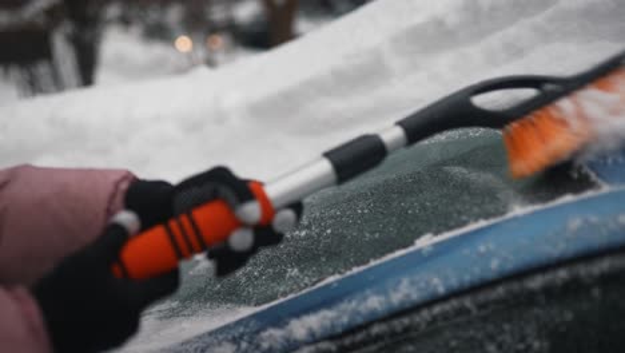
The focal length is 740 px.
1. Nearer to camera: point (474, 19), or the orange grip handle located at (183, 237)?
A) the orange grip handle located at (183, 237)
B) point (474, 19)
A
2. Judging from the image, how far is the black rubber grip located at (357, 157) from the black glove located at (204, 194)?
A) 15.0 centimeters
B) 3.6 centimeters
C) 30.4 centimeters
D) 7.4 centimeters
A
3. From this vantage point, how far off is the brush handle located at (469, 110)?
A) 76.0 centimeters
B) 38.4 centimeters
A
